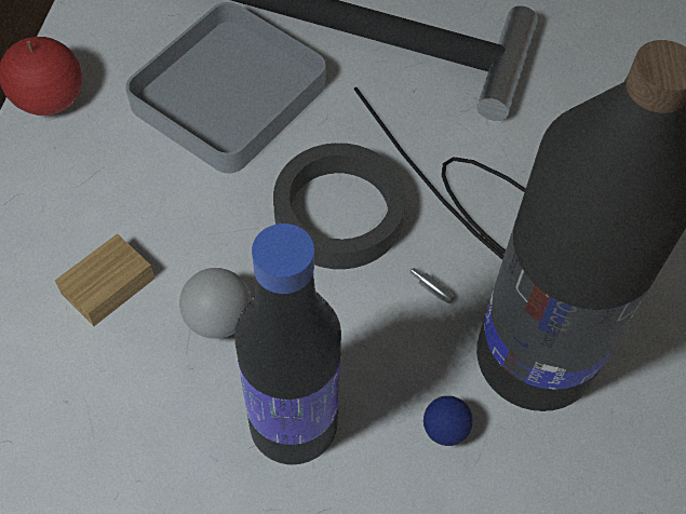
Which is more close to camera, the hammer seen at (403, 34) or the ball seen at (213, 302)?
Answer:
the ball
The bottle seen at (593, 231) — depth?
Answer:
roughly 48.4 centimetres
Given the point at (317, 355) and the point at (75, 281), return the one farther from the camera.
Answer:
the point at (75, 281)
